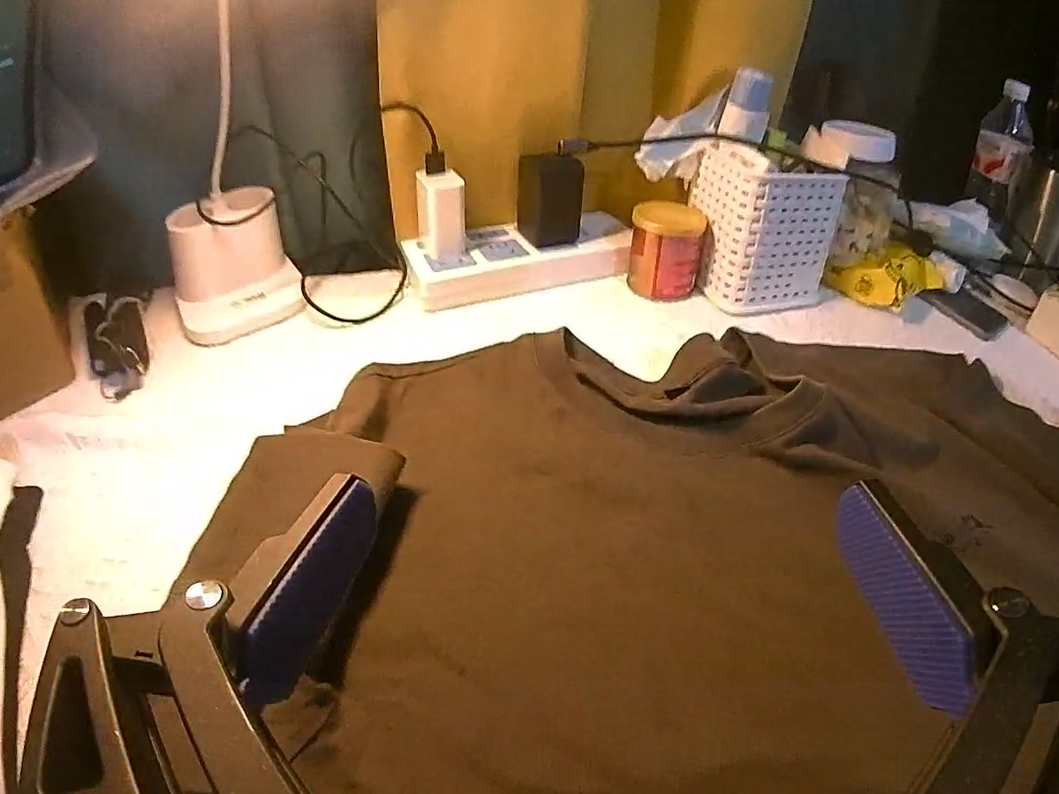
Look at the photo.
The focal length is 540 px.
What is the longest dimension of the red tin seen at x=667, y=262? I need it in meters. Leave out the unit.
0.075
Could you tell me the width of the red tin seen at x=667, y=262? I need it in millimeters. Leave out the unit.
53
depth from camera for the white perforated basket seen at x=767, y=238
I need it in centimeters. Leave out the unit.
36.6
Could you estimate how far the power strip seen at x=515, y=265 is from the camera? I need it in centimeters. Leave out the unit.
38.1
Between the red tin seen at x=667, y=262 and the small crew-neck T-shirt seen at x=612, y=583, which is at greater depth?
red tin
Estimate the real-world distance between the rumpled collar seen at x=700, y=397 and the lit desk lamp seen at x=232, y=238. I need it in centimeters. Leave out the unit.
32.9
